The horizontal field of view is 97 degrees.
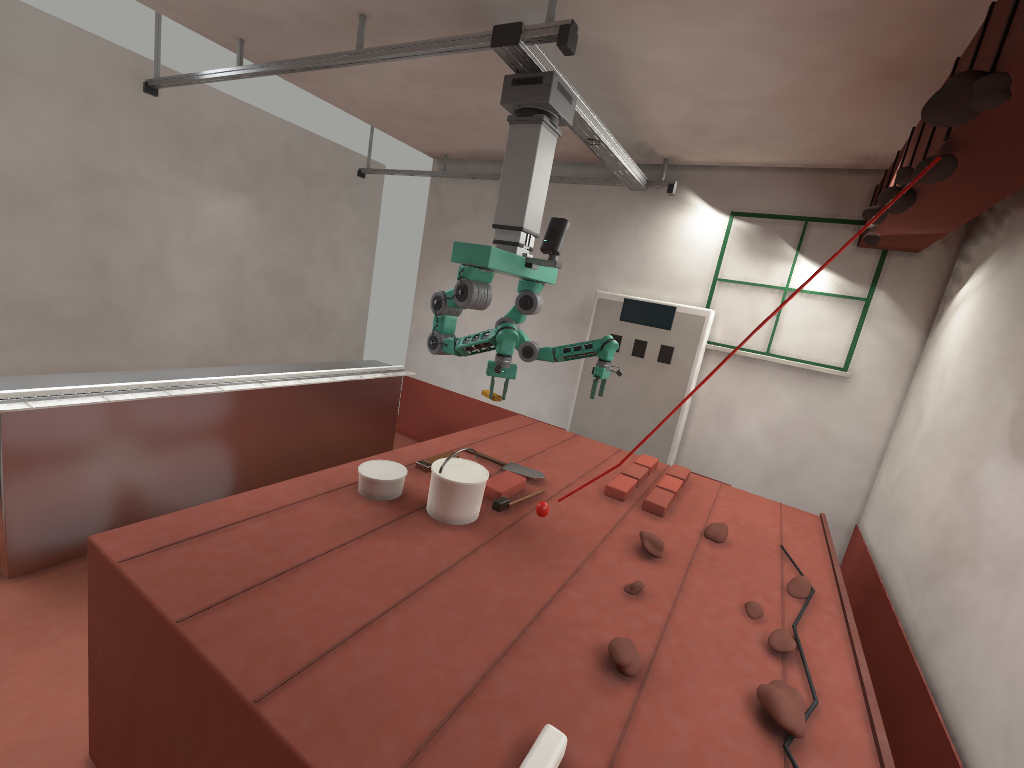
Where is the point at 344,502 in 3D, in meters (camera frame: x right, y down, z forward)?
(-0.603, 0.426, 1.619)

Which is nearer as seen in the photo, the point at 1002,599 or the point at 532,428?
the point at 1002,599

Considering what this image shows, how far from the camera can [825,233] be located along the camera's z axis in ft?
8.653

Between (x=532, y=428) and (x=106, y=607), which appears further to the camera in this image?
(x=532, y=428)

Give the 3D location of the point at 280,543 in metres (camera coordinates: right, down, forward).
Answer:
(-0.683, 0.471, 1.329)

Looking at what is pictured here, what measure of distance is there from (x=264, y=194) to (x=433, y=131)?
5.085ft

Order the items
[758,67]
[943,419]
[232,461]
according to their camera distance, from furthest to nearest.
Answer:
[232,461], [943,419], [758,67]

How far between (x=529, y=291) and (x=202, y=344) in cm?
294.9

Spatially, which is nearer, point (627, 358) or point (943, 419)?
point (943, 419)

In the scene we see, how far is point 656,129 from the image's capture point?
251.8 centimetres

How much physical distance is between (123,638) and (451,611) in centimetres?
82.3

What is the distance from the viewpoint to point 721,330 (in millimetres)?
2959

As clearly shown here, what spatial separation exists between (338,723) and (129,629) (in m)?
0.673

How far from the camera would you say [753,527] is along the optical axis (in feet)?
6.755

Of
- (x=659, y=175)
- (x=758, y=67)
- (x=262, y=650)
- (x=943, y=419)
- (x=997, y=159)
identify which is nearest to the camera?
(x=262, y=650)

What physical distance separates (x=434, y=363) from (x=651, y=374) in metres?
2.031

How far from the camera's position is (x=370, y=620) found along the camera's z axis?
3.605ft

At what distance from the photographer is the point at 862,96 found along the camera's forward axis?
1827mm

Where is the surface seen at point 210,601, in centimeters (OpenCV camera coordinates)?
(-71.7, 51.7, 107.1)

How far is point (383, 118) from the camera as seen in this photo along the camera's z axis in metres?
3.197

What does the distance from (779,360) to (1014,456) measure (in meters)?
1.485

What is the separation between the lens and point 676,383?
3002 mm

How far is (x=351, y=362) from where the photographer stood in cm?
357.2
